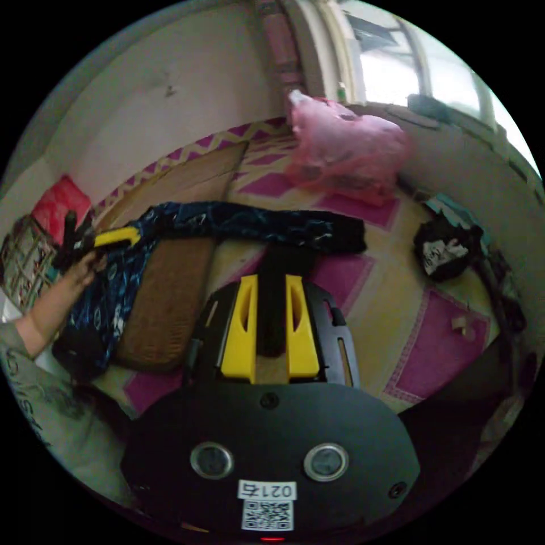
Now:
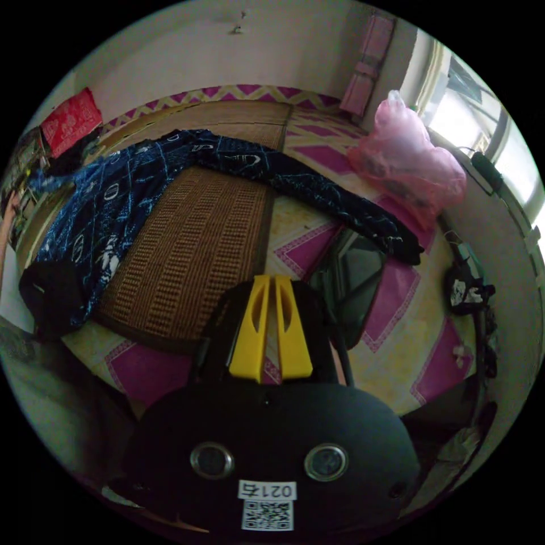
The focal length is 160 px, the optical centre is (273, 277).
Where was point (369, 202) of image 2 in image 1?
[300, 212]
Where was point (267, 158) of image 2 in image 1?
[210, 212]
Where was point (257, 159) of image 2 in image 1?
[203, 217]
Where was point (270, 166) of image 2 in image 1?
[212, 219]
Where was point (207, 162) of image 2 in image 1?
[171, 233]
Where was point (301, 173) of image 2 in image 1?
[235, 215]
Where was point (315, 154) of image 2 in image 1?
[258, 187]
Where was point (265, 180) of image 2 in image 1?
[210, 233]
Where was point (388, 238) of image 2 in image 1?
[315, 239]
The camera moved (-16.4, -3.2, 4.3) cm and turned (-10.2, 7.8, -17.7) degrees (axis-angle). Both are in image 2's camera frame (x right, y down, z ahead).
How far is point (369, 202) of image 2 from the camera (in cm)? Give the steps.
Same point in image 1: (300, 212)
Lens distortion: too large to triangulate
Depth ~ 33.4 cm
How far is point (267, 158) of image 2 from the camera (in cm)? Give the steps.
Same point in image 1: (210, 212)
Lens distortion: too large to triangulate
Depth ~ 37.6 cm
